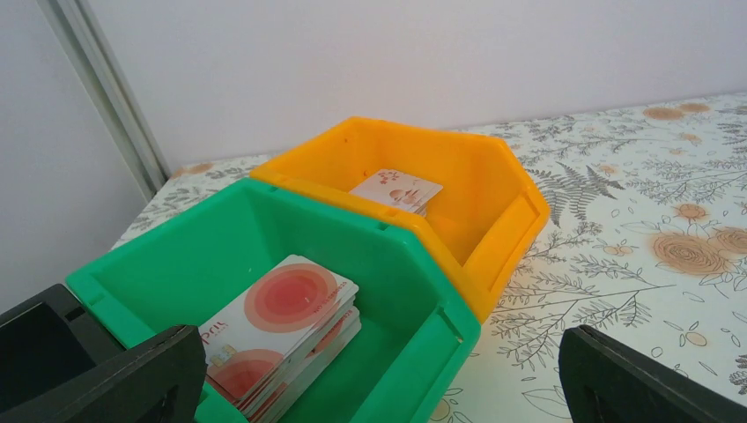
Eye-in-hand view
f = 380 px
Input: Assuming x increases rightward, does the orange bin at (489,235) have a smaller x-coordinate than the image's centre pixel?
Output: No
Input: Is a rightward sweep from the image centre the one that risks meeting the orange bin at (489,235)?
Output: Yes
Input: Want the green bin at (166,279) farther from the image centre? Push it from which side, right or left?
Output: Right
